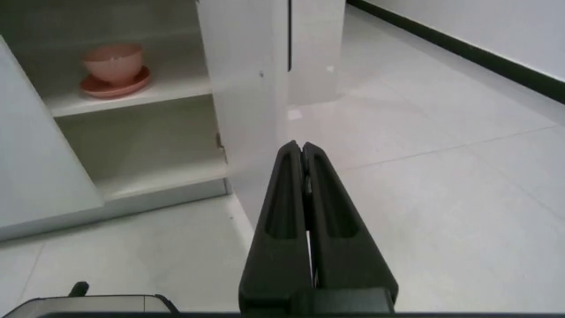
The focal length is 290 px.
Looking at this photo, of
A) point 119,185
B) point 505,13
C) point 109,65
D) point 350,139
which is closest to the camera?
point 109,65

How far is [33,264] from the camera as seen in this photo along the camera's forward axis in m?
0.80

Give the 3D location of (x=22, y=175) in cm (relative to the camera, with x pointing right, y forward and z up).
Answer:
(-64.1, 68.7, -3.2)

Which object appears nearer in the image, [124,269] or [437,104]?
[124,269]

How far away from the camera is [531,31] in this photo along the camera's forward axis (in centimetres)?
143.0

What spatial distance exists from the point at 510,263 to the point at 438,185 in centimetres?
30.4

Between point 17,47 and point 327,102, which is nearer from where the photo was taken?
point 17,47

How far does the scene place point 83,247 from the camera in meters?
0.83

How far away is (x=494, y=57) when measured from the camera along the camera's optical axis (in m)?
1.64

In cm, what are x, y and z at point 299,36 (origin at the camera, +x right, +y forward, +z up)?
(6.9, 125.0, 55.1)

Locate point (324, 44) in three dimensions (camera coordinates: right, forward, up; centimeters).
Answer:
(18.6, 130.7, 53.9)

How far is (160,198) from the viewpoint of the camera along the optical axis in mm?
920

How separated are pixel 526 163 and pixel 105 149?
1.54m

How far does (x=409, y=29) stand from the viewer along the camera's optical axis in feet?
7.07

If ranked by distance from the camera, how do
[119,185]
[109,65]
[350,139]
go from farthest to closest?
[350,139]
[119,185]
[109,65]

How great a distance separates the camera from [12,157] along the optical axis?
654 millimetres

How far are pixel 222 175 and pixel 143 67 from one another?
37.1cm

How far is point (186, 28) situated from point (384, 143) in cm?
88.3

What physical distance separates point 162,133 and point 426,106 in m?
1.19

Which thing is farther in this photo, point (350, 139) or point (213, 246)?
point (350, 139)

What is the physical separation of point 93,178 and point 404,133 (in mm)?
1169

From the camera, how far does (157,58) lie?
2.819ft

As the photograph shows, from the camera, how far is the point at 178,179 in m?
0.87
